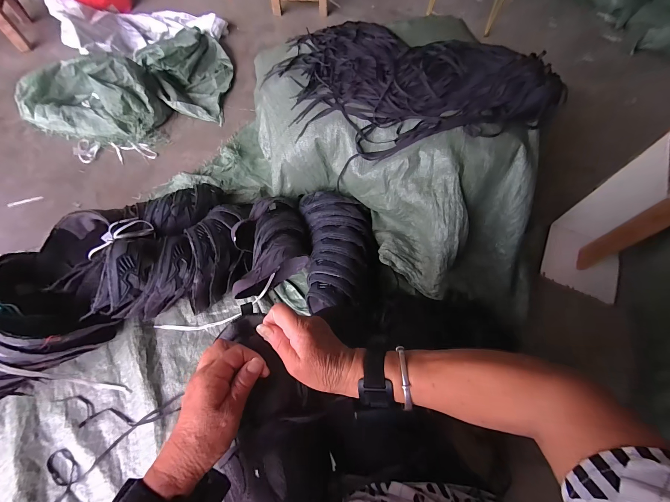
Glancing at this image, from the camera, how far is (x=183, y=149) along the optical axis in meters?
1.113

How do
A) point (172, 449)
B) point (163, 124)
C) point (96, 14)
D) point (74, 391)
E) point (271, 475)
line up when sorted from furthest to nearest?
1. point (96, 14)
2. point (163, 124)
3. point (74, 391)
4. point (271, 475)
5. point (172, 449)

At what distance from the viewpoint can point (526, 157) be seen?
67.8 centimetres

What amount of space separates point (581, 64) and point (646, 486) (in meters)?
1.850

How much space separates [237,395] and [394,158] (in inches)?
23.10

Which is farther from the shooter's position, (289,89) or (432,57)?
(289,89)

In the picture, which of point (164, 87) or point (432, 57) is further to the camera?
point (164, 87)

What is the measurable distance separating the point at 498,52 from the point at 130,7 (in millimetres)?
1954

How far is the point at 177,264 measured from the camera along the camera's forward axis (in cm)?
70.4

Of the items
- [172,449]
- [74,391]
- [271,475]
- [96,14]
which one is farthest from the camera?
[96,14]

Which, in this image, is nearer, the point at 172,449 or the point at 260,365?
the point at 172,449

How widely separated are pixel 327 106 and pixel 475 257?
58.0 cm

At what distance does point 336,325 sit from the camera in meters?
0.683

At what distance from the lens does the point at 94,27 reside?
1332mm

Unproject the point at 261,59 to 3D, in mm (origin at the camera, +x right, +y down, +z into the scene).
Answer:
(-268, -696, 1048)

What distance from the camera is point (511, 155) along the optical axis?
0.666 m

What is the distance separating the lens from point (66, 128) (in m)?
1.125

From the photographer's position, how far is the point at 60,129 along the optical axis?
112.9 centimetres

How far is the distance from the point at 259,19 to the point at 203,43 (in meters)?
0.416

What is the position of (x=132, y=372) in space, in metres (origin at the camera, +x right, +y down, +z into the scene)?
(-0.518, 0.312, 0.739)

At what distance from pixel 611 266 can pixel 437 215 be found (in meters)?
0.764

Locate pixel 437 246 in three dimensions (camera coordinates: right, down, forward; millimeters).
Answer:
(233, -11, 658)

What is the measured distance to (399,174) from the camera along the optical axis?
68.5cm
